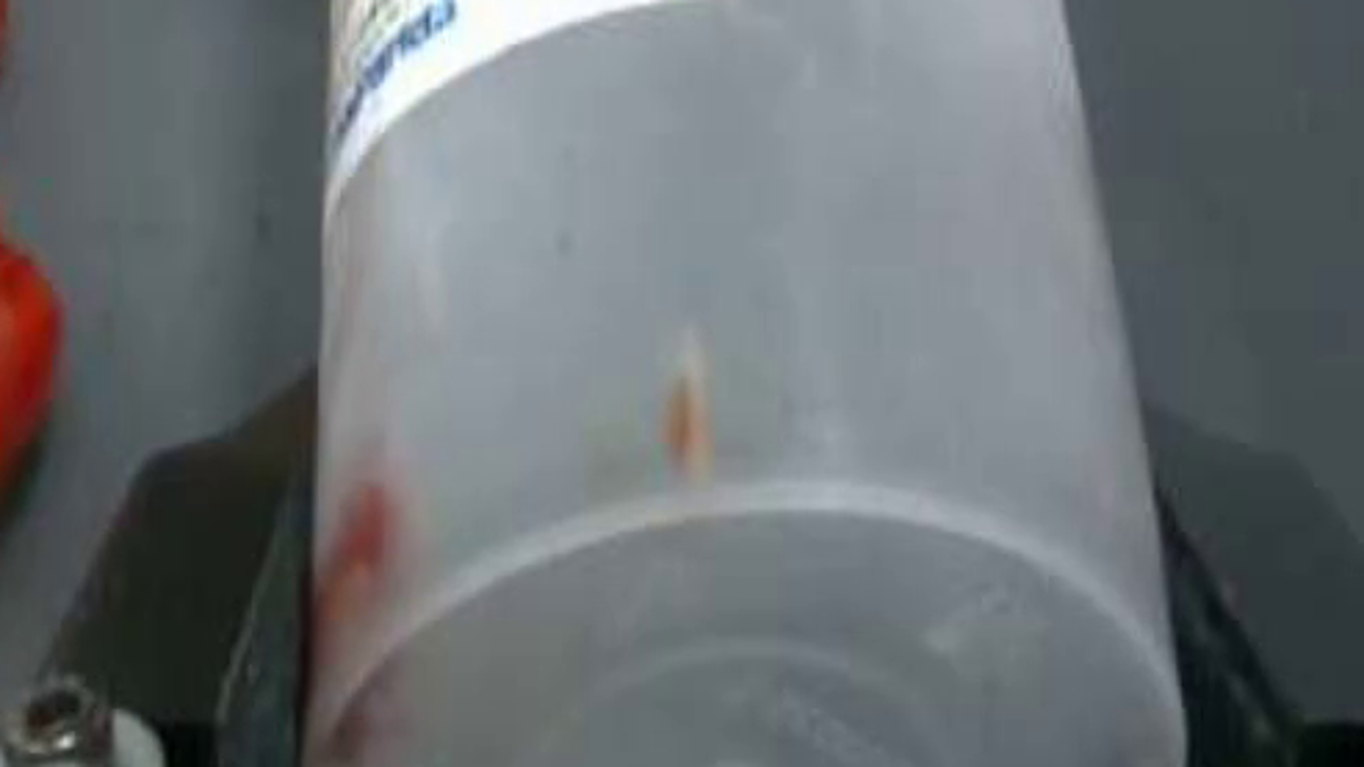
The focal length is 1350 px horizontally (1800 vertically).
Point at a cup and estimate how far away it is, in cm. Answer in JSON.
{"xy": [693, 73], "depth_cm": 9.1}
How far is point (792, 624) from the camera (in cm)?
8.5
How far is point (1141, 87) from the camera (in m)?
0.193
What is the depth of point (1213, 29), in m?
0.202
